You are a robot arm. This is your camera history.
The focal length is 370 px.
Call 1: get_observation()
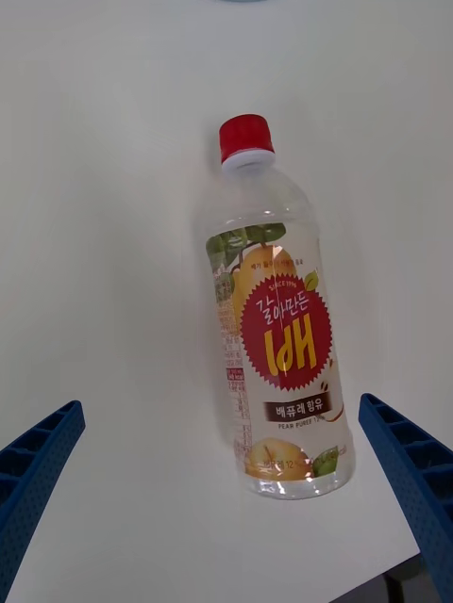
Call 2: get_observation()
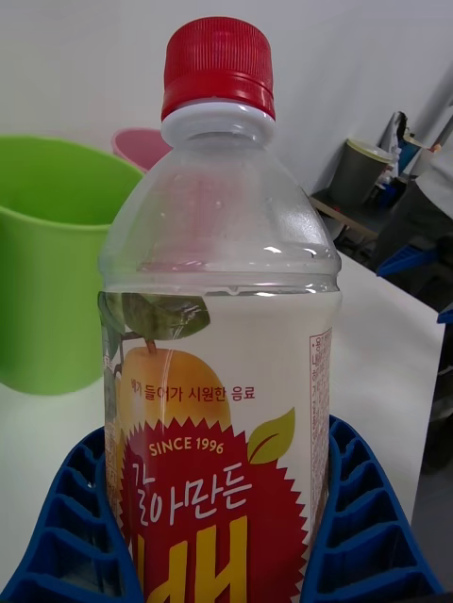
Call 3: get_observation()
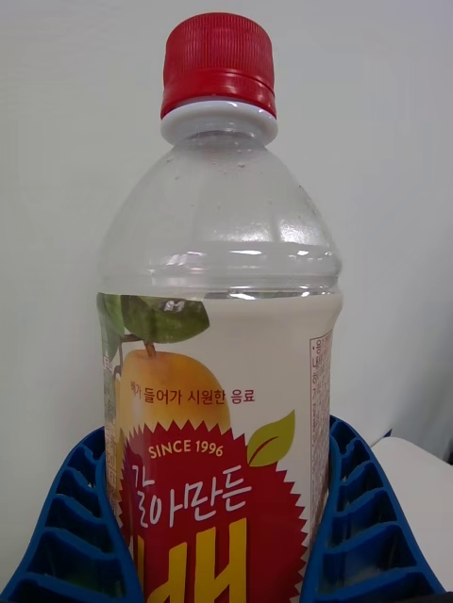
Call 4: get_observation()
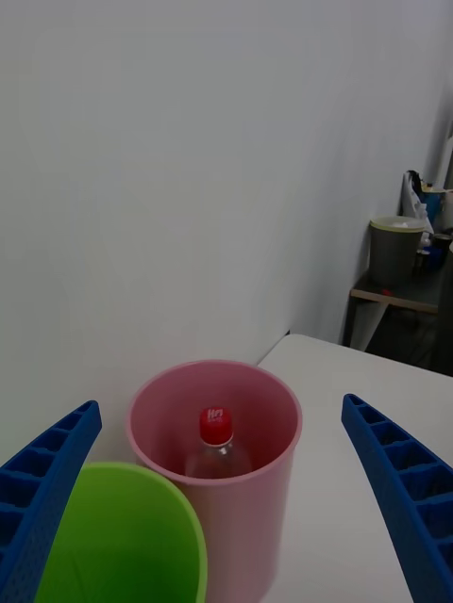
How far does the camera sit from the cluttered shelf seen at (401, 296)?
I'd estimate 1.404 metres.

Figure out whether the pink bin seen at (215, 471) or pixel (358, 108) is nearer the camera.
The closer one is the pink bin seen at (215, 471).

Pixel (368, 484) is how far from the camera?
Around 0.529 metres.

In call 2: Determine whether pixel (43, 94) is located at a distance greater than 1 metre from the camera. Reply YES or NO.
NO.

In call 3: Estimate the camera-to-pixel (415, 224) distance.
About 0.475 metres.

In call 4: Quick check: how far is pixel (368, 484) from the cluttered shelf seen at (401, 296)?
Around 1.030 metres.

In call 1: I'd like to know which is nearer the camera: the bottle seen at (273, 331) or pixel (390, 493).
The bottle seen at (273, 331) is closer.

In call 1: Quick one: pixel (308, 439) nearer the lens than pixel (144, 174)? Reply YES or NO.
YES.

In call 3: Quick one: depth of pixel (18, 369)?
The depth is 0.204 metres.

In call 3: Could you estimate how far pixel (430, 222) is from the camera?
About 0.501 metres from the camera.

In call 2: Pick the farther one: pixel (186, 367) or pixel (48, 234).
Pixel (48, 234) is deeper.

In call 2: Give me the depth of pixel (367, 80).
Approximately 1.315 metres.

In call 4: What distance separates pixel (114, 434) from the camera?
Somewhere near 0.458 metres.

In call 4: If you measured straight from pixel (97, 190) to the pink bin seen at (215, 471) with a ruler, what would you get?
The distance is about 0.292 metres.

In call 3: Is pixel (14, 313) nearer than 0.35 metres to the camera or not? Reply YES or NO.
YES.

